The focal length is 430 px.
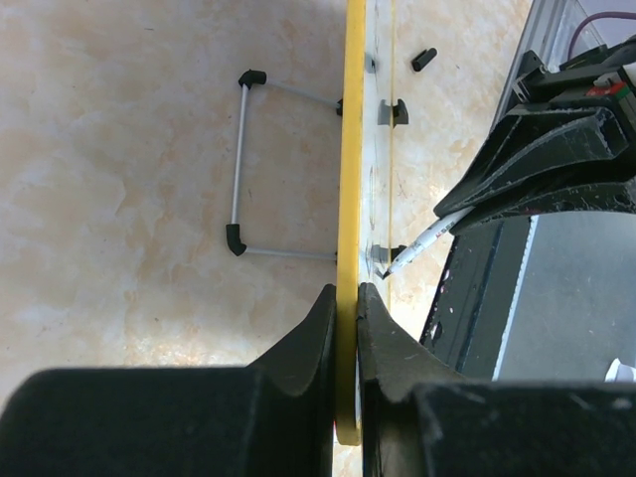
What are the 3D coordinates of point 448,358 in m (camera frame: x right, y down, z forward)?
(0.143, 0.131, 0.460)

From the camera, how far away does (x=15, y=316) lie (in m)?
0.274

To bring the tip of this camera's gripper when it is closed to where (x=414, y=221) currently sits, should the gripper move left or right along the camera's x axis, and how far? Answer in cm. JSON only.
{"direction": "right", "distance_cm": 9.4}

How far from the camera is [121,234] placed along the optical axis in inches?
12.17

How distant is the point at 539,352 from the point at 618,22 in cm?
61.7

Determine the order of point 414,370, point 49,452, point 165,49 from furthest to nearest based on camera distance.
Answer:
1. point 165,49
2. point 414,370
3. point 49,452

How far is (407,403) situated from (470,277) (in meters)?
0.494

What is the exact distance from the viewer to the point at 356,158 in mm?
118

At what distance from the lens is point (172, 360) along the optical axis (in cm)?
31.7

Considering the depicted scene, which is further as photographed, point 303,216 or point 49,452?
point 303,216

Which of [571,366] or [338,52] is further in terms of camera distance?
[571,366]

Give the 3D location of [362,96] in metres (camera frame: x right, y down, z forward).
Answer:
(0.013, -0.040, 0.122)

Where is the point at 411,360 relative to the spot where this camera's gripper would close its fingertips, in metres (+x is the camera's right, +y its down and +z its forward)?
(0.007, 0.004, -0.067)

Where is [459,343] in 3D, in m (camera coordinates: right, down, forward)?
(0.159, 0.118, 0.471)

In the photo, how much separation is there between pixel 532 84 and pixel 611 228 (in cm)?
58.7

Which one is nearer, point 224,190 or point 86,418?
point 86,418

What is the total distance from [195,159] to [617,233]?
2.347 ft

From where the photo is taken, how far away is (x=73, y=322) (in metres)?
0.289

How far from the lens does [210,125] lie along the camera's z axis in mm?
351

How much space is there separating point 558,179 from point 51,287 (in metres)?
0.315

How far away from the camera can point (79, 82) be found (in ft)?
1.005

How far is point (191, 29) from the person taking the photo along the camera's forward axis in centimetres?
35.2

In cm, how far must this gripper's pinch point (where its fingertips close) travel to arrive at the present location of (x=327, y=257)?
24.1

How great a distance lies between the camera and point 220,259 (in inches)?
13.51

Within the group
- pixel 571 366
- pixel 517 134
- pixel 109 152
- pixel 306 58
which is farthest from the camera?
pixel 571 366

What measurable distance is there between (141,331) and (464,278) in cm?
34.4

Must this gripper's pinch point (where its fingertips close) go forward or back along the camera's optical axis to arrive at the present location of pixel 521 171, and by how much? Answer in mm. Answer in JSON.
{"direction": "forward", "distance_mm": 81}
